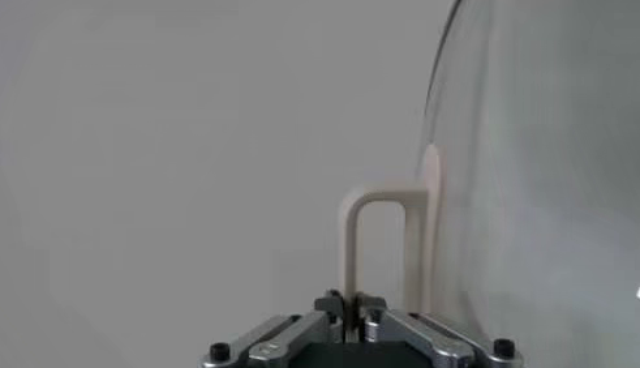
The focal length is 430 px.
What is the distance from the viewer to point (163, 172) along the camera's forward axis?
0.543 meters

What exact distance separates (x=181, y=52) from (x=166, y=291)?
0.315 metres

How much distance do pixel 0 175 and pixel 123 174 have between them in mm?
160

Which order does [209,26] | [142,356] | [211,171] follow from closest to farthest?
[209,26], [211,171], [142,356]

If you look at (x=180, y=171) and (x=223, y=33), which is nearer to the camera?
(x=223, y=33)

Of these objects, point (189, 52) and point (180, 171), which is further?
point (180, 171)

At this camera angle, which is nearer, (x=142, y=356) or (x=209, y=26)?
(x=209, y=26)

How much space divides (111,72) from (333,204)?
1.013 ft

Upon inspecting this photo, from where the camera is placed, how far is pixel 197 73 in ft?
1.673

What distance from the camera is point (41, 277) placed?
1.929ft

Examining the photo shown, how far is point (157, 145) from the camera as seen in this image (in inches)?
21.02

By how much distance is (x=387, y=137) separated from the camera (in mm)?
523

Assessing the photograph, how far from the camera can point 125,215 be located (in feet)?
1.835

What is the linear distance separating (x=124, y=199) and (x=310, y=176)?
243 mm

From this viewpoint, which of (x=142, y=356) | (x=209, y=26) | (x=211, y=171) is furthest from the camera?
(x=142, y=356)

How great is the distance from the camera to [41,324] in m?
0.608

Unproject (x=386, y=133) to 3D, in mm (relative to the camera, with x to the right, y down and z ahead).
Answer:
(81, -60, 522)

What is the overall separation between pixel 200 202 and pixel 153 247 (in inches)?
3.65

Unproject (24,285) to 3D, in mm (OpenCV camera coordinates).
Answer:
(-413, 141, 592)

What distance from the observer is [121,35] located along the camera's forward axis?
0.501 meters

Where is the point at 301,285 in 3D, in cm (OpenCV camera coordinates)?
(-2.5, 13.7, 57.8)

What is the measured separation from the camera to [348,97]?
1.680 feet
